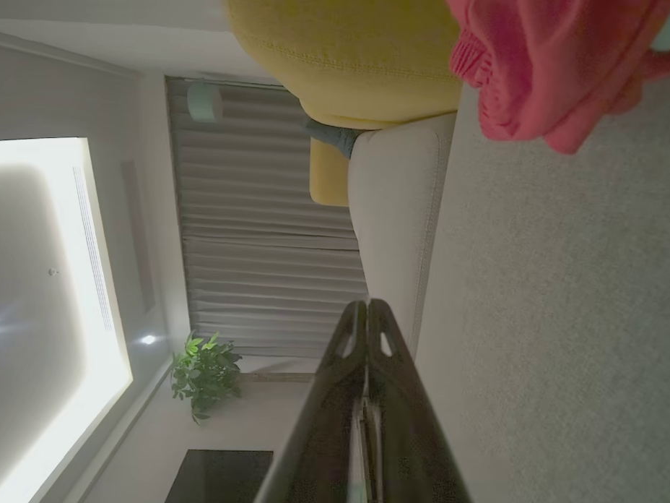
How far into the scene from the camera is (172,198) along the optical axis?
12.440ft

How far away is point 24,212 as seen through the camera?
232.7cm

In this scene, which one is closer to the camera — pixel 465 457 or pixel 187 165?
pixel 465 457

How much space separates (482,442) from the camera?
0.23 m

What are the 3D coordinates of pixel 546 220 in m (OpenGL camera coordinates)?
(0.114, 0.017, -0.185)

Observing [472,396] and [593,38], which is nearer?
[593,38]

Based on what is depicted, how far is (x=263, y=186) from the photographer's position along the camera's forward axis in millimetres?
3781

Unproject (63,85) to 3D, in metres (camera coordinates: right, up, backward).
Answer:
(-1.880, 1.145, -2.650)

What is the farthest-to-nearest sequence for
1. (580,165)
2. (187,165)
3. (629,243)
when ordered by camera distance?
(187,165) → (580,165) → (629,243)

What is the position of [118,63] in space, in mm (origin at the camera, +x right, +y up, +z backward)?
(-1698, 1473, -3011)

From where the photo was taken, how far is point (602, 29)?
8.7 cm

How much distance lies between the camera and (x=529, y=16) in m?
0.09

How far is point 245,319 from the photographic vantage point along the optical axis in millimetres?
4197

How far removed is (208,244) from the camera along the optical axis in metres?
3.96

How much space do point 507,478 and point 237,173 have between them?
3.82m

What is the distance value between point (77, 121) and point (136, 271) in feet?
4.71

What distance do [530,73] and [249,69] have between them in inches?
114.21

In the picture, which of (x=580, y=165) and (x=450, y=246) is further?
(x=450, y=246)

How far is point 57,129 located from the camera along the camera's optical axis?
8.557 ft

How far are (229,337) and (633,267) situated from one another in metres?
4.48

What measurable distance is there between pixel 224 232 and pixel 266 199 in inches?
22.84

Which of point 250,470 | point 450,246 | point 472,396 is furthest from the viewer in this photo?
point 250,470

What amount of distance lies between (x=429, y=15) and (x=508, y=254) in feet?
1.23
